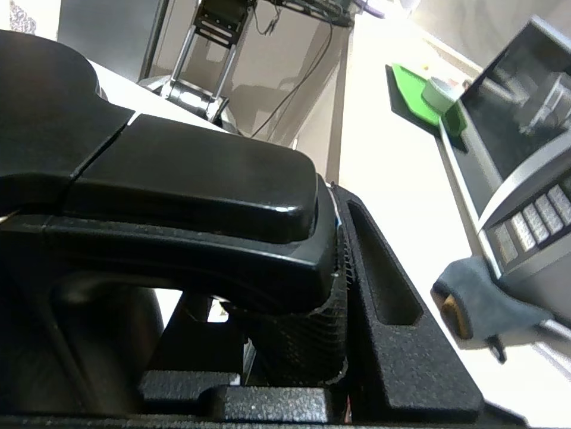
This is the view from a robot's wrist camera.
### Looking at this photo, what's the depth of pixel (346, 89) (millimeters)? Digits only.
887

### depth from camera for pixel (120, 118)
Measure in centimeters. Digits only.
7.7

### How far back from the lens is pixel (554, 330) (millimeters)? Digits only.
553

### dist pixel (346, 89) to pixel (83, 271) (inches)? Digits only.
35.1

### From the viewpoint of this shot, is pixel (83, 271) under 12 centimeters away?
Yes

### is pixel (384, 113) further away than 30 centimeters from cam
Yes

